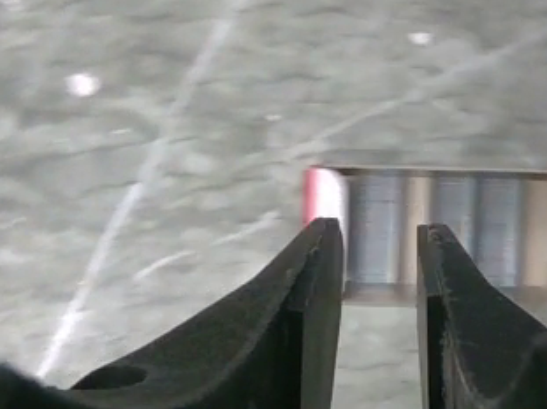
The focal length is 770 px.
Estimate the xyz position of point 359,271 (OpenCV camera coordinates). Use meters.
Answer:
(0.026, 0.019, 0.225)

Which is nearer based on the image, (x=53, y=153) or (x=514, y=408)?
(x=514, y=408)

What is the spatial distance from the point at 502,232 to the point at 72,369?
13.5cm

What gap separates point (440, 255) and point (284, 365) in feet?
0.13

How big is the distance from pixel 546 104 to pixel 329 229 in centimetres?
9.6

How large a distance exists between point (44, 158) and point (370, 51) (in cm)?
10.0

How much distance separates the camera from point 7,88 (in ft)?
0.77

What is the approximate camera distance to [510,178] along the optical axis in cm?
21.3

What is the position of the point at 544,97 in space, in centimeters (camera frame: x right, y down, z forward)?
(7.8, -3.1, 20.8)

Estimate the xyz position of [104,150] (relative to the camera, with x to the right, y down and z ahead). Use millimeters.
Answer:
(-48, -16, 232)

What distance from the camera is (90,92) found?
230mm

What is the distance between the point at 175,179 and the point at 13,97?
0.171 feet

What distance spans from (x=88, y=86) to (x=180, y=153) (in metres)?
0.03

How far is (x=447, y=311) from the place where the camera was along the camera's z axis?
0.10 metres

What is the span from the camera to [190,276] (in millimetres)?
235

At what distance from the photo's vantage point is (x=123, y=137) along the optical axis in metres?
0.23

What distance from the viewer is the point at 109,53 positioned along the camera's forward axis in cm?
22.7

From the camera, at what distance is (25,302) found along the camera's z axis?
9.64 inches

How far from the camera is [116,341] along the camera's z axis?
242mm
